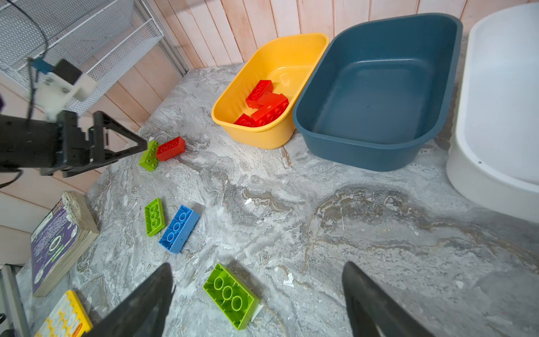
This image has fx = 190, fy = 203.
> Does the blue lego at (x=173, y=240) fail to be nearer the lens than the lime green brick at (x=148, y=162)?
No
> Which one would leave less free room on a small plate if set down on it, the dark teal container at (x=371, y=107) or the blue lego at (x=173, y=240)?
The dark teal container
> A laser rangefinder at the camera fires one pulse that strikes both the lime green brick at (x=148, y=162) and the blue lego at (x=173, y=240). Does the reflection off the lime green brick at (x=148, y=162) come back later?
Yes
